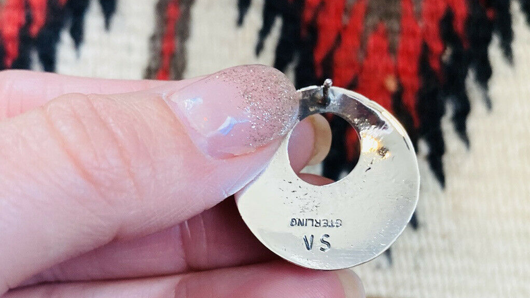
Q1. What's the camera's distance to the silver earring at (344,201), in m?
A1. Approximately 0.134m.

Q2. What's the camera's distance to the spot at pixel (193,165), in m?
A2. Approximately 0.122m.

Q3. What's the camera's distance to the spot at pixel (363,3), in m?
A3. Approximately 0.170m.

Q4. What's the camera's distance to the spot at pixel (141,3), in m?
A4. Approximately 0.175m.

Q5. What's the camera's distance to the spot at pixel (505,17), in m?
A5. Approximately 0.166m.

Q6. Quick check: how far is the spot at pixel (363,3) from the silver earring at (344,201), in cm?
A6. Somewhere around 5.0cm.

